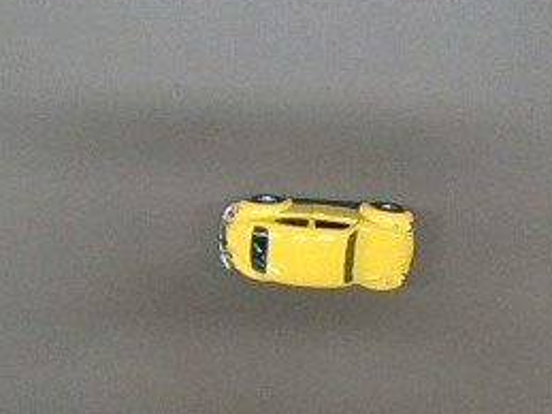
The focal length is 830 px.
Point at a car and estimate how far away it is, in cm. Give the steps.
Location: (301, 242)
Endpoints: (220, 236), (411, 248)
Size in the image = sqrt((411 - 220)^2 + (248 - 236)^2) = 191 px
Real size: about 10.7 cm
Depth = focal length * real size / size in the image = 830 * 10.7 / 191 = 46.5 cm
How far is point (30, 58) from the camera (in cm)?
45.3
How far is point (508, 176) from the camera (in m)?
0.47
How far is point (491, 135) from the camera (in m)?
0.46
